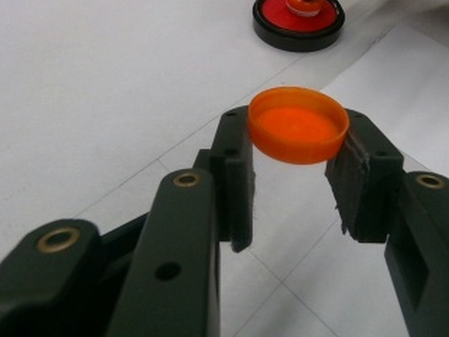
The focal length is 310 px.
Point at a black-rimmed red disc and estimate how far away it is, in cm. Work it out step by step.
Location: (292, 32)
Edge pixels: (255, 17), (341, 26)
Span in the image = sqrt((341 - 255)^2 + (26 - 17)^2) = 86 px
Actual span ≈ 6.2 cm
Distance from the camera = focal length * actual span / span in the image = 310 * 6.2 / 86 = 22.3 cm
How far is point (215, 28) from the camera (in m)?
0.235
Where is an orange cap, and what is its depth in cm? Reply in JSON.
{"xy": [298, 120], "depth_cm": 11.0}
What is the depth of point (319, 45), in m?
0.221
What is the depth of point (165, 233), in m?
0.061
